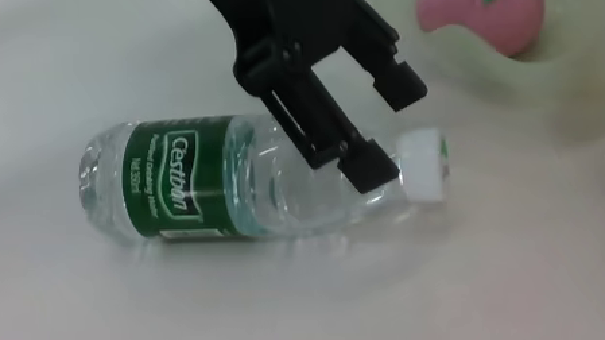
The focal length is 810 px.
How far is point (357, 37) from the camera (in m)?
0.370
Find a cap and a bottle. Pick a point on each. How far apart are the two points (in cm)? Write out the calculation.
Cap: pixel (421, 150), depth ≈ 36.6 cm
Bottle: pixel (209, 177), depth ≈ 38.5 cm
Difference across the image ≈ 9.6 cm
Depth difference = 38.5 − 36.6 = 1.9 cm
Straight-line distance = √(difference across the image² + depth difference²) = √(9.6² + 1.9²) = 9.8 cm
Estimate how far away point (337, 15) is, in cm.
33.5
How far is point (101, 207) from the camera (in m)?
0.413
